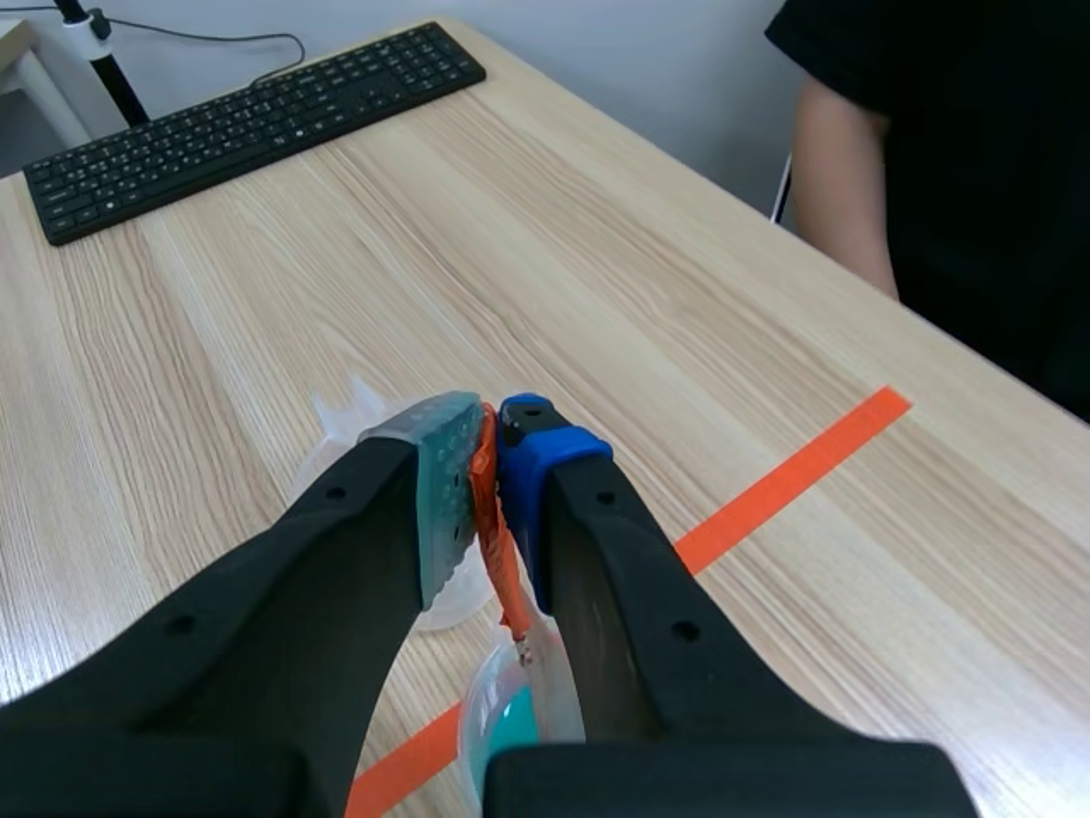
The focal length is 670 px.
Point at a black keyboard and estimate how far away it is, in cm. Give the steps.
Location: (256, 116)
Edge pixels: (35, 209), (459, 44)
Span in pixels = √((459 - 35)² + (209 - 44)²) = 455 px
Real span ≈ 42.2 cm
Distance = focal length · real span / span in pixels = 670 · 42.2 / 455 = 62.1 cm
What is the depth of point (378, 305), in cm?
48.8
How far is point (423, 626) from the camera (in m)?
0.342
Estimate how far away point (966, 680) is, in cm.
31.0
